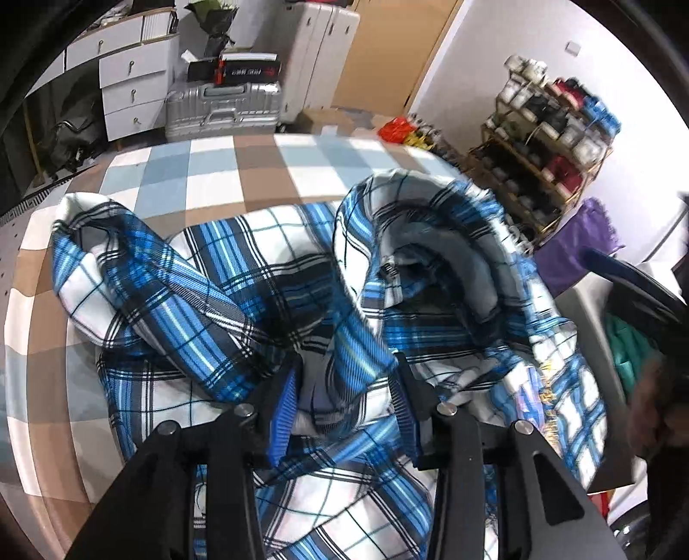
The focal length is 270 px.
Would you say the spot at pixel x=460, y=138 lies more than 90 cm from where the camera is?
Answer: Yes
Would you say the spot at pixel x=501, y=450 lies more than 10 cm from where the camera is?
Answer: No
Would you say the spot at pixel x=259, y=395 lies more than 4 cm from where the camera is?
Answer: Yes
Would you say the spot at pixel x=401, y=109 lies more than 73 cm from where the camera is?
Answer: Yes
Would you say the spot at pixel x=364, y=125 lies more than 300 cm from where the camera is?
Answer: No
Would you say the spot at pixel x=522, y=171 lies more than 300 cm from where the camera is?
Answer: No
